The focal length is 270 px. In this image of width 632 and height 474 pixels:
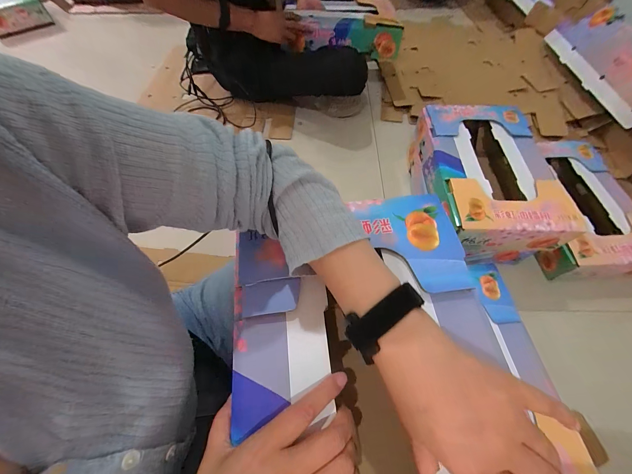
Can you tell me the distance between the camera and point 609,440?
503 millimetres

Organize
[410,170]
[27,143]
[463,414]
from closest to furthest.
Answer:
[27,143] → [463,414] → [410,170]

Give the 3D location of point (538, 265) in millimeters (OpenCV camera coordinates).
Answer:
(557, 71, 671)

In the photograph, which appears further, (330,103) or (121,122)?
(330,103)

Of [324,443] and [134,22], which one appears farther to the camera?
[134,22]

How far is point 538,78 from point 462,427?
1.357m

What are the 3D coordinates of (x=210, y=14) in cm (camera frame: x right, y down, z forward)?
(-25.0, -52.7, 63.5)

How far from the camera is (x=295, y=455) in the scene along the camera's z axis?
19.7 cm

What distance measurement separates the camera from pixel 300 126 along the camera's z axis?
0.960 meters

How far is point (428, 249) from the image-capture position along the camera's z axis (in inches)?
11.77

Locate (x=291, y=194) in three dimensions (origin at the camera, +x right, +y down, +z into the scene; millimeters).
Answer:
(-22, -38, 238)

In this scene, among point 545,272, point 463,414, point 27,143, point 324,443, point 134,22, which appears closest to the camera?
point 27,143

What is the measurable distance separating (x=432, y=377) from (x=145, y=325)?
0.222 metres

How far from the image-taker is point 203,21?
648 millimetres

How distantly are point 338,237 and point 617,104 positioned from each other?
1.181 metres

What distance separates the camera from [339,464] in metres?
0.201

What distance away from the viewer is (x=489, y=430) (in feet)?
0.587

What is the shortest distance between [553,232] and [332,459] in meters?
0.594

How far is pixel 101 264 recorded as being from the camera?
0.178 m

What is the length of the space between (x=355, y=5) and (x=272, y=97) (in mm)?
426

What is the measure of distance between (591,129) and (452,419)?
4.078 feet

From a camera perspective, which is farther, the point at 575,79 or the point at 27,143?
the point at 575,79

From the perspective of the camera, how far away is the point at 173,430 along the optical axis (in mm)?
233
